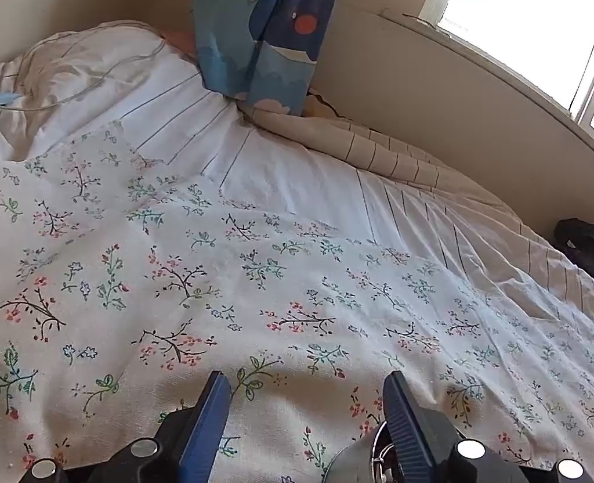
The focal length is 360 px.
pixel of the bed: column 133, row 271
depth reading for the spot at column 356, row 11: 0.861 m.
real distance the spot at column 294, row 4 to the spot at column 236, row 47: 0.177 m.
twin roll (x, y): Not visible.
